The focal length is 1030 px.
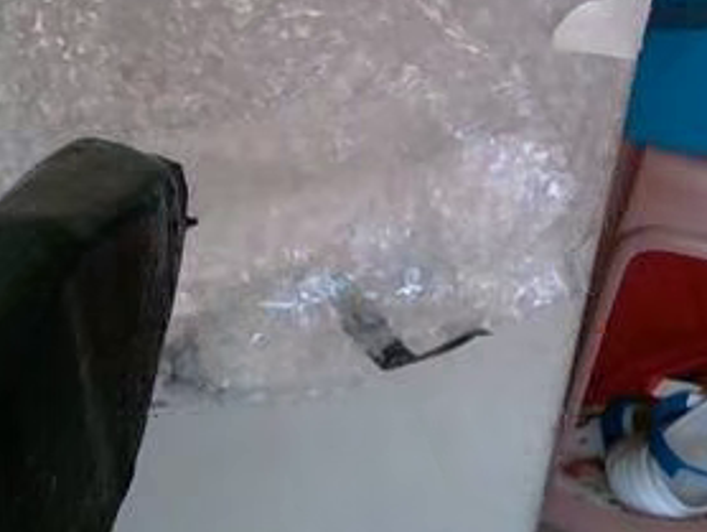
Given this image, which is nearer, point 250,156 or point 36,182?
point 36,182

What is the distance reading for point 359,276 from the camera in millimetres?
369

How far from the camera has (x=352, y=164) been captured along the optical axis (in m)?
0.344

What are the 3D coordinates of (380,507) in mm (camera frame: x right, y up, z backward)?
(14, -119, -540)

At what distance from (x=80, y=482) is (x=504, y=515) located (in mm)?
498

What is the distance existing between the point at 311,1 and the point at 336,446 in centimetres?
24.6

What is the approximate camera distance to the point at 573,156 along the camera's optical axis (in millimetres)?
352

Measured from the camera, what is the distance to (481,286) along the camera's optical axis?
0.376m

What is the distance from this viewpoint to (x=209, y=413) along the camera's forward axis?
465 mm

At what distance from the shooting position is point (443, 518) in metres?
0.550

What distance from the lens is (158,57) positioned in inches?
12.42

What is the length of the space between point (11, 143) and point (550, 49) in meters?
0.174

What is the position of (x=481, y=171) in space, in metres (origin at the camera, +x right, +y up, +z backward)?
(0.044, 0.033, -0.351)

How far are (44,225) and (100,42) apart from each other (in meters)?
0.248

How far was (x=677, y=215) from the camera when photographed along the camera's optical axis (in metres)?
0.692

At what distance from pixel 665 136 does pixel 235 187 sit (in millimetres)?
394

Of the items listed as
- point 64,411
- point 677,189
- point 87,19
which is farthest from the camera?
point 677,189

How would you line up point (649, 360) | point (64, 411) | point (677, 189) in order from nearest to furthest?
point (64, 411)
point (677, 189)
point (649, 360)

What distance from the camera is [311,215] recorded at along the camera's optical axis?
1.156 ft

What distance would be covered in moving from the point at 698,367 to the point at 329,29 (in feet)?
2.207

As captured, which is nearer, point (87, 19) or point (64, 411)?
point (64, 411)

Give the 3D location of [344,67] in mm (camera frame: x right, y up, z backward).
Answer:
(-3, 64, -326)

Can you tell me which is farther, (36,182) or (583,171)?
(583,171)
